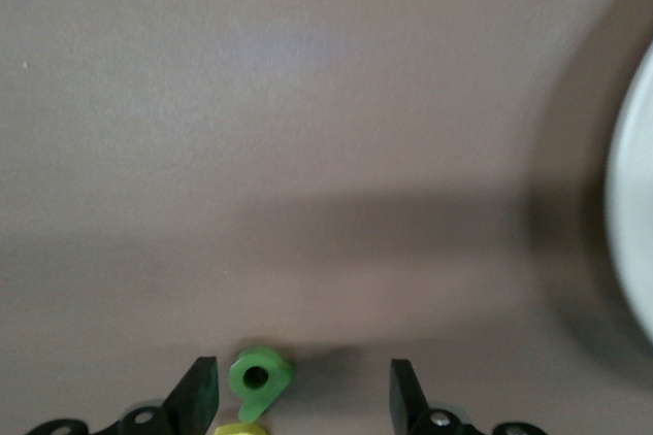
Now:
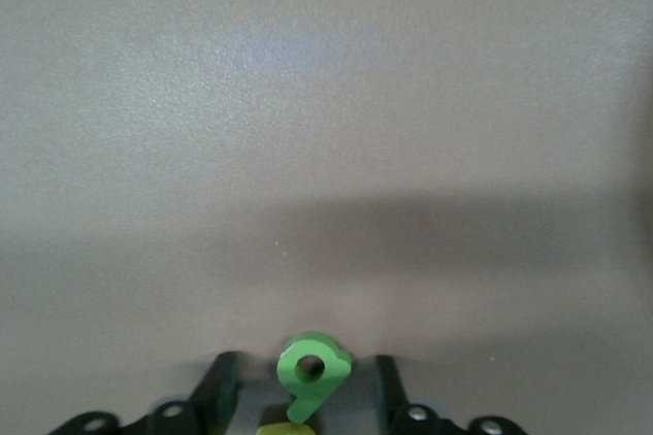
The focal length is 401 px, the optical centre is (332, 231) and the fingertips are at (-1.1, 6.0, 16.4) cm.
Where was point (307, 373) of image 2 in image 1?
[254, 381]
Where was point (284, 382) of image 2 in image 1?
[234, 389]
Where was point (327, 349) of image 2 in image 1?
[271, 362]
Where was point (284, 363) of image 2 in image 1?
[234, 372]
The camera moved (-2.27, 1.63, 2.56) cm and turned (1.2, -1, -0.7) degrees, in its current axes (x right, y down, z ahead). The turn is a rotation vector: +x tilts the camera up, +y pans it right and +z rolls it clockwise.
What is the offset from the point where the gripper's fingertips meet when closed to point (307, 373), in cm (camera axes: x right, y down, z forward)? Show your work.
Match in image 1: (254, 381)
Lens distortion: small
Corrected for the turn = (254, 381) rotated by (-1.2, 1, 0.7) degrees = (259, 389)
Disparity in x = 259 - 307 = -48 px
Pixels from centre = 259 - 332 = -73 px
Depth = (focal length * move right - pixels from centre * move ahead) / disparity = (401 * (-2.27) - (-73) * 2.56) / (-48) = (-910.27 - (-186.88)) / (-48) = -723.39 / (-48) = 15.1 cm
Right of the camera = (x - centre x) * depth / focal length = (307 - 332) * 15.1 / 401 = -0.9 cm
Down from the camera = (y - centre y) * depth / focal length = (373 - 231) * 15.1 / 401 = 5.3 cm
From the fingertips = (right, down, depth) - fingertips = (-0.9, 5.3, 15.1) - (-1.1, 6.0, 16.4) = (0.2, -0.7, -1.3) cm
If I closed now, would that point be between the fingertips? yes
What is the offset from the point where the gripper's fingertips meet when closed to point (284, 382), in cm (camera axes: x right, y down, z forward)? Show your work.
Match in image 1: (234, 389)
Lens distortion: small
Corrected for the turn = (234, 389) rotated by (-1.2, 1, 0.7) degrees = (239, 397)
Disparity in x = 239 - 284 = -45 px
Pixels from centre = 239 - 332 = -93 px
Depth = (focal length * move right - pixels from centre * move ahead) / disparity = (401 * (-2.27) - (-93) * 2.56) / (-45) = (-910.27 - (-238.08)) / (-45) = -672.19 / (-45) = 14.9 cm
Right of the camera = (x - centre x) * depth / focal length = (284 - 332) * 14.9 / 401 = -1.8 cm
Down from the camera = (y - centre y) * depth / focal length = (382 - 231) * 14.9 / 401 = 5.6 cm
From the fingertips = (right, down, depth) - fingertips = (-1.8, 5.6, 14.9) - (-1.1, 6.0, 16.4) = (-0.7, -0.4, -1.5) cm
If I closed now, would that point be between the fingertips? yes
